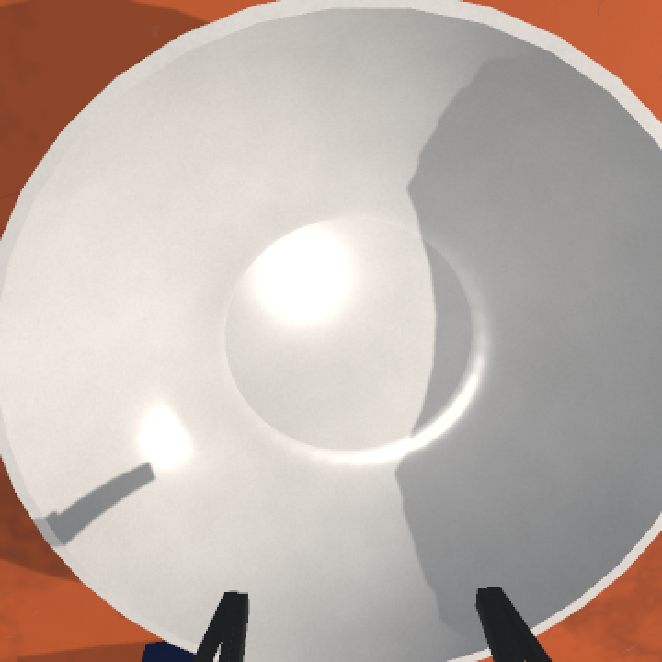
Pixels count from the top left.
Prompt: Give me the side offset to pixel (317, 254), measured from the fingertips. (in inches) Answer in a sentence.
Response: Laterally, pixel (317, 254) lies away from the gripper tips by 0.3 inches left.

Prompt: To get the bowl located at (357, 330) straight ahead of the gripper, up or down in its camera view? Answer in a sentence.
Response: In the camera picture, the vertical way to aim at the bowl is up.

Prompt: By how much, and which way, is pixel (576, 561) off to the side of the gripper? (in inches) Answer in a sentence.
Response: The lateral shift required before the jaws line up with pixel (576, 561) is 2.4 inches right.

Prompt: How much does the wrist need to advance for the fingertips to be even with the bowl? (in inches) Answer in a sentence.
Response: The forward distance from the fingertips along the gripper's axis to the bowl is 2.8 inches.

Prompt: What distance is pixel (506, 87) from the robot's fingertips? (in inches) Answer in a sentence.
Response: Measured from the fingertips, pixel (506, 87) is 4.5 inches away.

Prompt: If the end effector travels 2 inches straight along where it's pointed, does it stop short of pixel (576, 561)? Reply YES or NO.
Response: NO.

Prompt: Please estimate how far pixel (317, 254) lies ahead of the gripper tips along its pointing axis. (in inches) Answer in a sentence.
Response: Only counting the approach direction, pixel (317, 254) is forward of the fingertip plane by 2.8 inches.

Prompt: In the gripper frame, how far must I translate up or down so I'm aligned with pixel (317, 254)? (in inches) Answer in a sentence.
Response: On the wrist cam picture, pixel (317, 254) is away from where the fingers aim, vertically, by 2.2 inches up.

